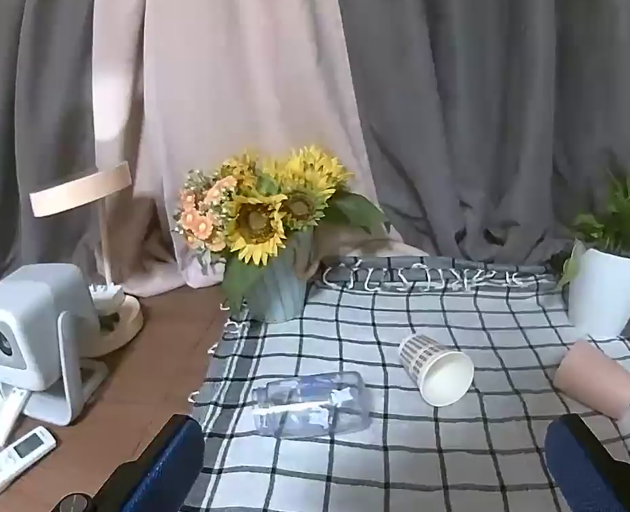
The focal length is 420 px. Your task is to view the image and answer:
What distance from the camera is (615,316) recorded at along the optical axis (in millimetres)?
532

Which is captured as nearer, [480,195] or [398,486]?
[398,486]

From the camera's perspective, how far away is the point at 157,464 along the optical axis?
0.273ft

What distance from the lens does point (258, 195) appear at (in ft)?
1.758

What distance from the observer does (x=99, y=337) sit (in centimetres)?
60.5

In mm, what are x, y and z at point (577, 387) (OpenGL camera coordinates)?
(322, -158, -419)

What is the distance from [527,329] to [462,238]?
0.214 m

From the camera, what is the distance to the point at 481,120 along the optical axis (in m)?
0.633

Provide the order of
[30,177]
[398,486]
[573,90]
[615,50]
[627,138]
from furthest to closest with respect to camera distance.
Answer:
1. [30,177]
2. [573,90]
3. [627,138]
4. [615,50]
5. [398,486]

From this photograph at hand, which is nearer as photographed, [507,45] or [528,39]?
[528,39]

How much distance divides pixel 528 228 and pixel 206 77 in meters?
0.619

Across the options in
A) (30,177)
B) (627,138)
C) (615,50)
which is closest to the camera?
(615,50)

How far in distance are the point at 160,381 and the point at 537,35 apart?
2.535ft

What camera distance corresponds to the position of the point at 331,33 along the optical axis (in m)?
0.661

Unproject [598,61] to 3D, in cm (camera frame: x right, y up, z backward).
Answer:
(45.5, 34.6, -52.2)

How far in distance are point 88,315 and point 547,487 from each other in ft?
1.983

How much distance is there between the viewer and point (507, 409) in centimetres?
44.1

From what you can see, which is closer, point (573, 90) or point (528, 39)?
point (528, 39)

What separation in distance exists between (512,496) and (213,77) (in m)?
0.730

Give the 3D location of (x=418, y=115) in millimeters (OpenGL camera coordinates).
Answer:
(162, 232, -633)

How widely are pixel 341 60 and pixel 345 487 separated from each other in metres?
0.663

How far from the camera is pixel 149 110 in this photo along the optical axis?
68.7 cm

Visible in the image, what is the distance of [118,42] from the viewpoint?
637 mm
